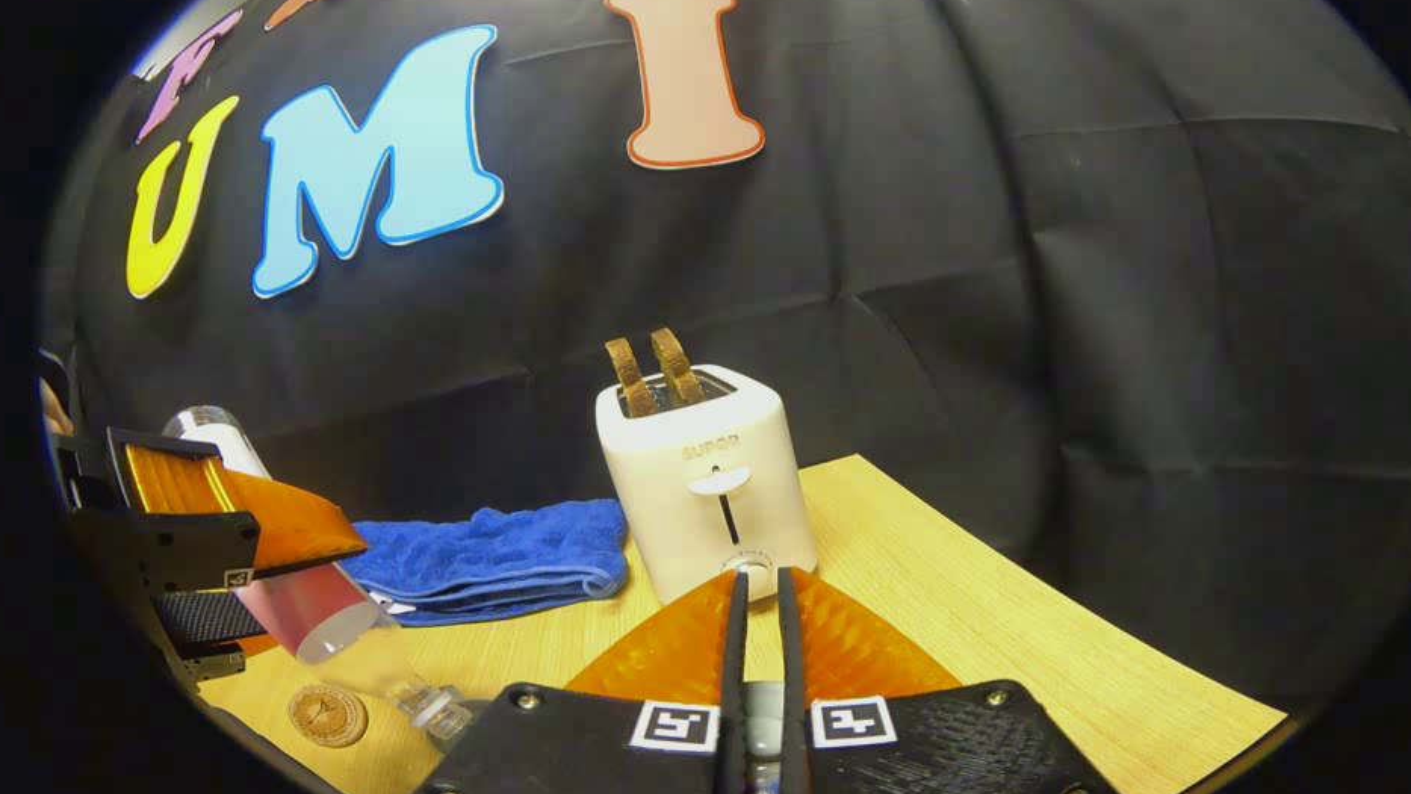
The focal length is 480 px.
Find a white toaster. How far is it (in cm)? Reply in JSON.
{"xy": [703, 471], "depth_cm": 28.8}
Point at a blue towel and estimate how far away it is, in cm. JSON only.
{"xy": [502, 566], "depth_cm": 35.1}
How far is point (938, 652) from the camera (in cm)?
22.5
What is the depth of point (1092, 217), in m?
0.364
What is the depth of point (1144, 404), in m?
0.343
